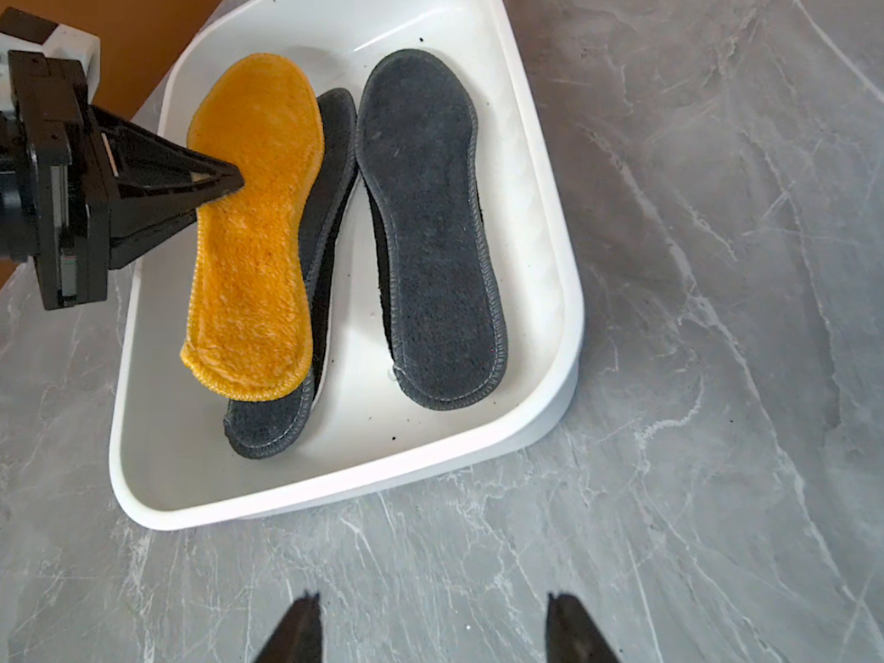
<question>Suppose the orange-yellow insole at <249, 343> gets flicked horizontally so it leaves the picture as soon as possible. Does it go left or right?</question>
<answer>Left.</answer>
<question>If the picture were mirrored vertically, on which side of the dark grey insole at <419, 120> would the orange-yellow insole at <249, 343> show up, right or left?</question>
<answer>Left.</answer>
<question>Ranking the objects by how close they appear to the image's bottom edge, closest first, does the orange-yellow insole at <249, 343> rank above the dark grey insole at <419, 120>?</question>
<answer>Yes.</answer>
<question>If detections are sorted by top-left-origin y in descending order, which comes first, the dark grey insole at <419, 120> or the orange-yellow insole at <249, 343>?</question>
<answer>The orange-yellow insole.</answer>
